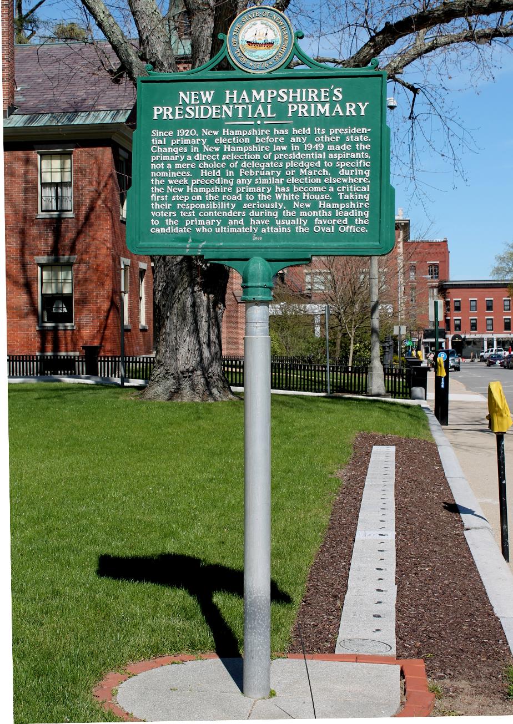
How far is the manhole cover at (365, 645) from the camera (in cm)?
496.5
